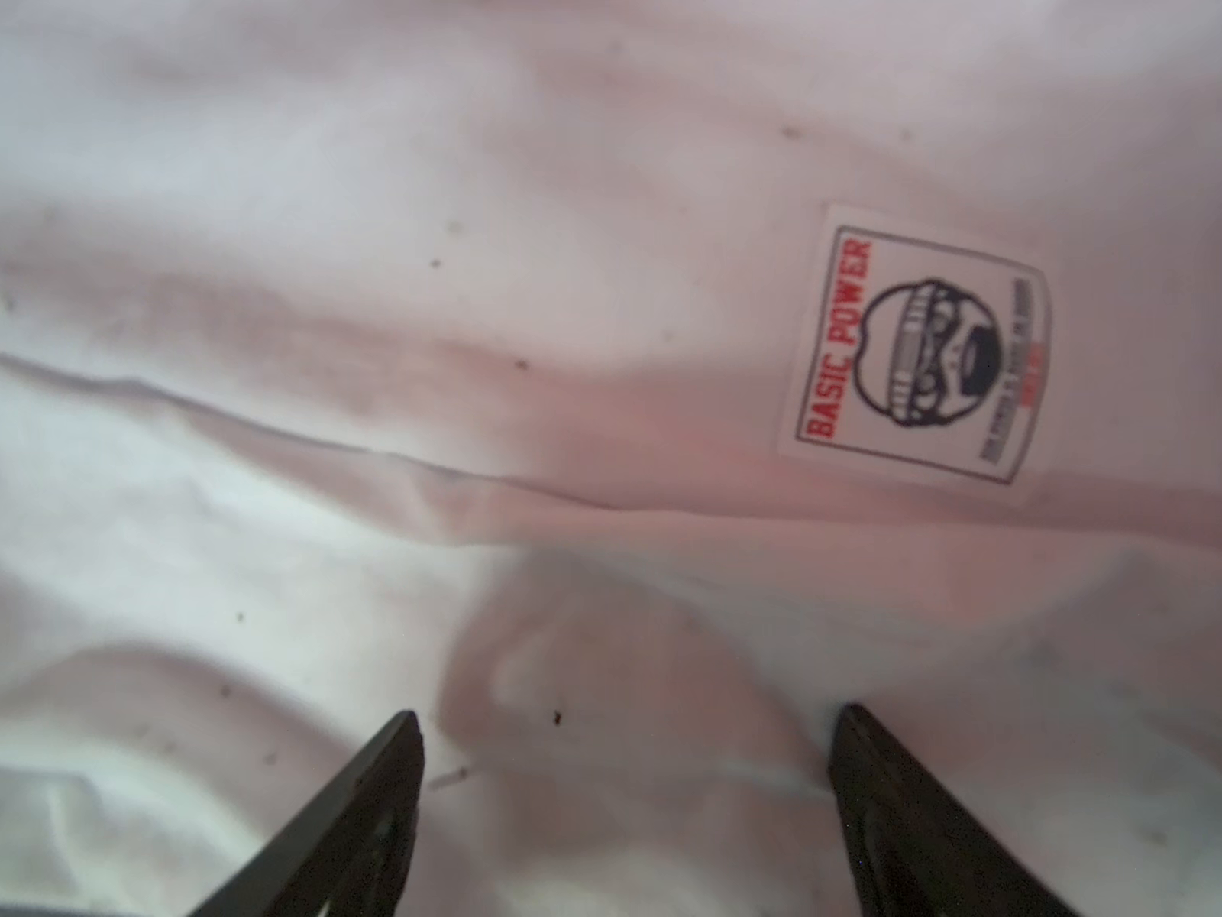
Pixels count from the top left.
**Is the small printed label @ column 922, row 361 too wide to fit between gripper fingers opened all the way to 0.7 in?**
yes

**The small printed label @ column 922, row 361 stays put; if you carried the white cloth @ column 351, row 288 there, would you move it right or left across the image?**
right

